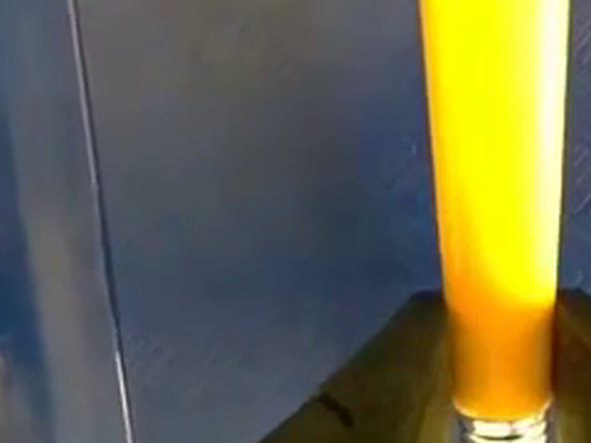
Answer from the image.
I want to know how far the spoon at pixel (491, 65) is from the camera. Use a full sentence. The z-distance from the camera to the spoon at pixel (491, 65) is 79 millimetres.
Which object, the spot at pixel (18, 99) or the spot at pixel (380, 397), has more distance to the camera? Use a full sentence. Comparing how far the spot at pixel (18, 99) and the spot at pixel (380, 397) are from the camera, the farther is the spot at pixel (18, 99).
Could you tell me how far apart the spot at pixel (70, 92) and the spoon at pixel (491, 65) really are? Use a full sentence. The spot at pixel (70, 92) and the spoon at pixel (491, 65) are 63 millimetres apart.
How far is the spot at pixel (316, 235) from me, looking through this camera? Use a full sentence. The spot at pixel (316, 235) lies at roughly 116 millimetres from the camera.
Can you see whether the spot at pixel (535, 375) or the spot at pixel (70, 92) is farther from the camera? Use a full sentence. Of the spot at pixel (535, 375) and the spot at pixel (70, 92), the one farther from the camera is the spot at pixel (70, 92).
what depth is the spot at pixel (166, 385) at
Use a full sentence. Along the camera's viewing axis, the spot at pixel (166, 385) is 123 millimetres out.
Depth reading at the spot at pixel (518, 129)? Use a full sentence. Seen from the camera, the spot at pixel (518, 129) lies at a depth of 83 millimetres.
